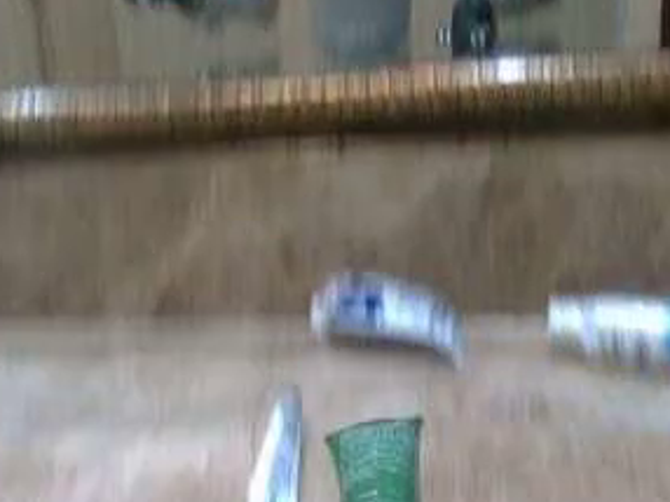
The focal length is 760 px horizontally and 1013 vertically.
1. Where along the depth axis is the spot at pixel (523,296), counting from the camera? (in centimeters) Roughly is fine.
70
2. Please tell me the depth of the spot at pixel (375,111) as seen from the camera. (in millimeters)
680
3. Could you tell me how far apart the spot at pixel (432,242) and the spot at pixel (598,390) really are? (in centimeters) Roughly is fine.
18
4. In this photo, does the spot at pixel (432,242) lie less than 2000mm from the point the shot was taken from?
Yes
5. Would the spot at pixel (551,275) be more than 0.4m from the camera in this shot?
Yes
